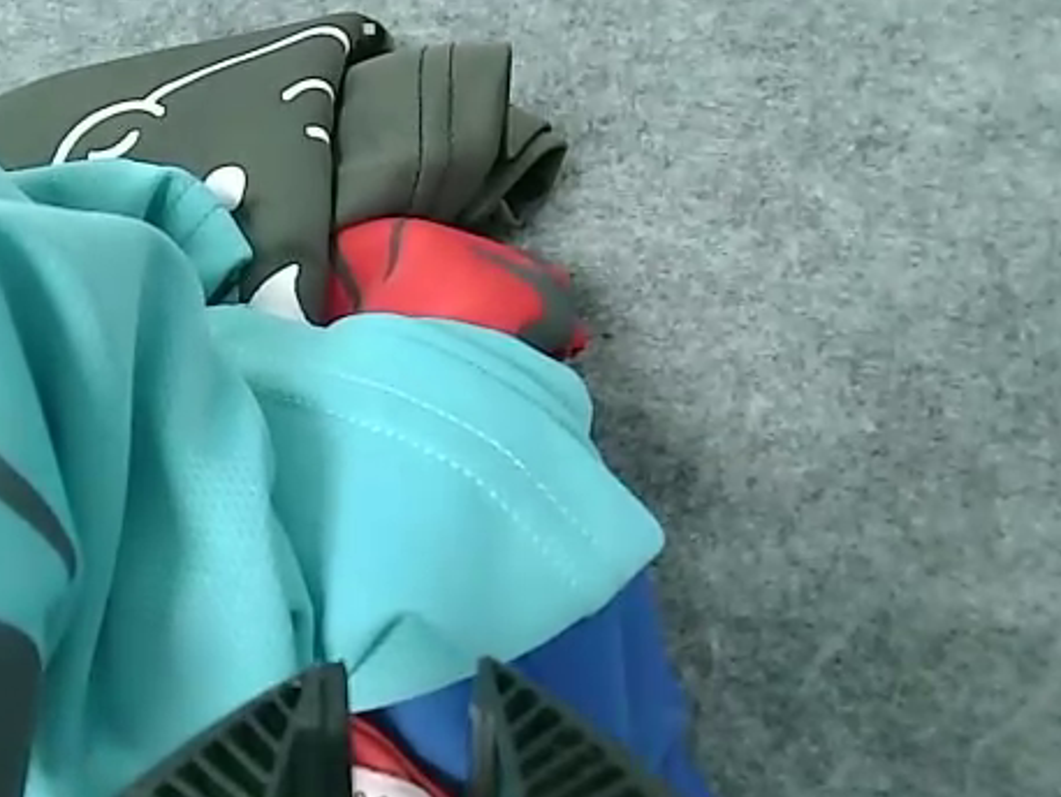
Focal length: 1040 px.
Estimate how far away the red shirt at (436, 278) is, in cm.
20.9
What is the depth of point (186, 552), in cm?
13.8
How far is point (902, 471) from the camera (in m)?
0.232
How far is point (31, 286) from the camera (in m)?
0.123
